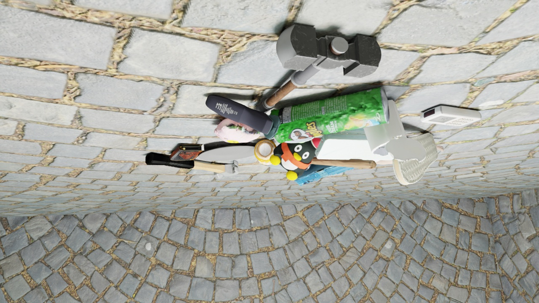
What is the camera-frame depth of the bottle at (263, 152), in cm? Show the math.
Edges: (265, 139), (265, 165)
Physical size across the view ≈ 7.1 cm
Size in pixels = 165 − 139 = 26 px
Focal length ≈ 390 px
Distance from the camera = focal length × physical size ÷ size in pixels = 390 × 7.1 ÷ 26 = 106.5 cm
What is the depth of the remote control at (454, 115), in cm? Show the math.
Edges: (423, 112), (480, 119)
Physical size across the view ≈ 13.1 cm
Size in pixels = √((480 − 423)² + (119 − 112)²) = 57 px
Distance from the camera = focal length × physical size ÷ size in pixels = 390 × 13.1 ÷ 57 = 89.6 cm
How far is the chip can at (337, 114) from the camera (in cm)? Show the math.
Edges: (276, 132), (388, 108)
Physical size across the view ≈ 22.2 cm
Size in pixels = √((388 − 276)² + (132 − 108)²) = 115 px
Distance from the camera = focal length × physical size ÷ size in pixels = 390 × 22.2 ÷ 115 = 75.3 cm
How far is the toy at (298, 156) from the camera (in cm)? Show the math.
Edges: (270, 157), (314, 156)
Physical size across the view ≈ 11.3 cm
Size in pixels = √((314 − 270)² + (157 − 156)²) = 44 px
Distance from the camera = focal length × physical size ÷ size in pixels = 390 × 11.3 ÷ 44 = 100.2 cm
